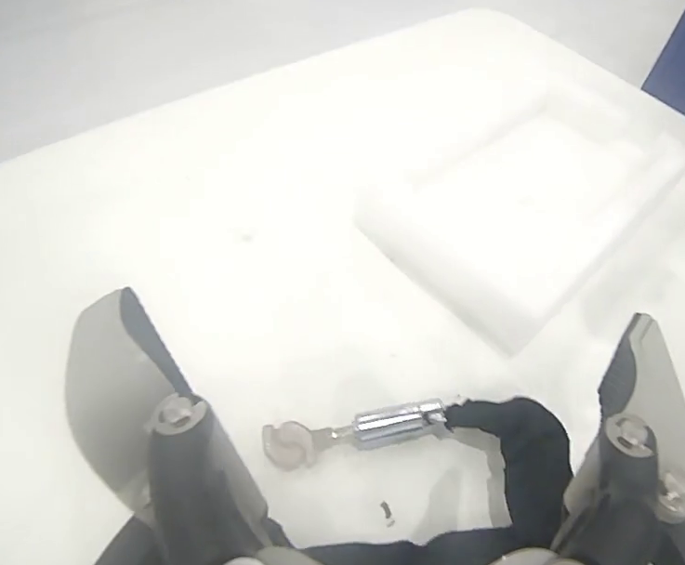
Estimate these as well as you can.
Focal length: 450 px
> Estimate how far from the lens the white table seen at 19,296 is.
~12.0 inches
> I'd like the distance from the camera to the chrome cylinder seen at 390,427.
~9.4 inches
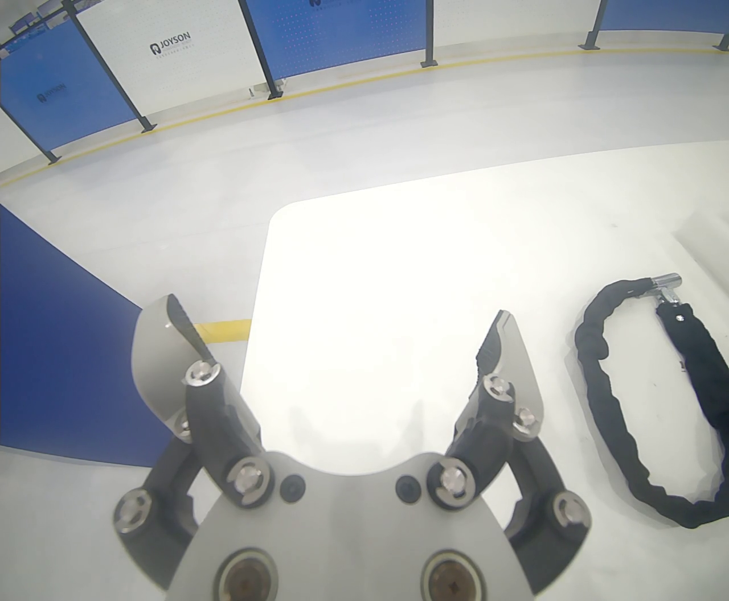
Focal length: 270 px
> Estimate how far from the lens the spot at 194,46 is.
~89.8 inches
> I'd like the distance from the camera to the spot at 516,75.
~82.2 inches
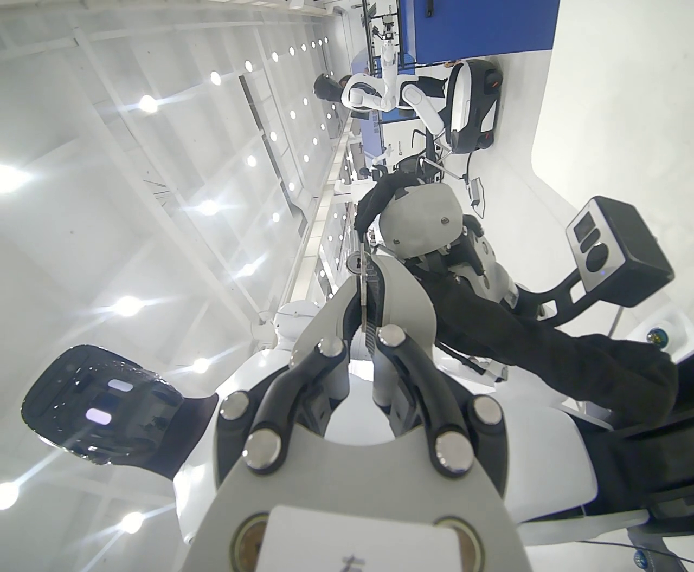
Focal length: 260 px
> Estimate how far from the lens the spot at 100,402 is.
~14.7 inches
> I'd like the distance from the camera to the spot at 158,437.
~15.8 inches
